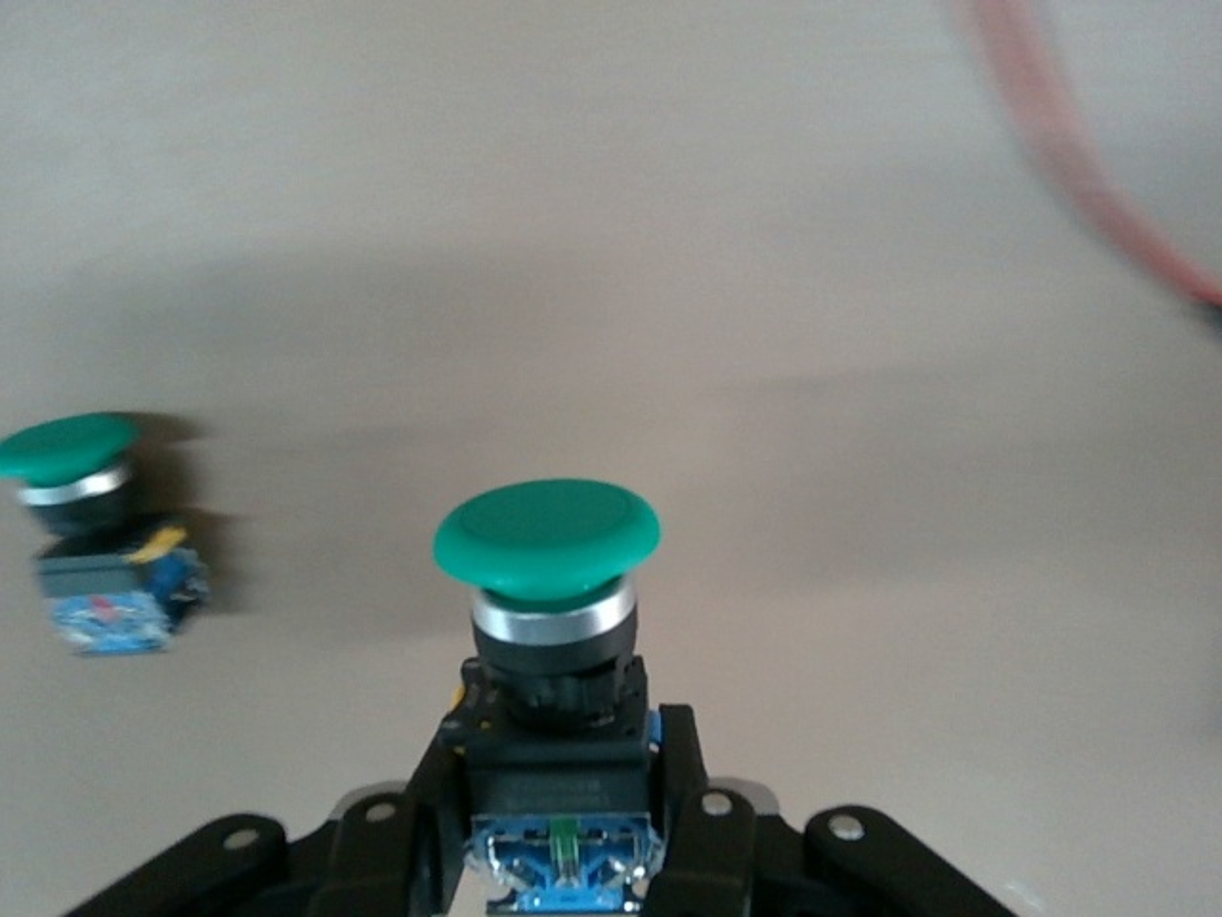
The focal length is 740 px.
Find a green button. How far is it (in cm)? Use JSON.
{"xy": [537, 539], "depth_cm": 12.6}
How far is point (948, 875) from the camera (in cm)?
9.7
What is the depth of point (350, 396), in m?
0.243
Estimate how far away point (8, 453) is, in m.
0.224
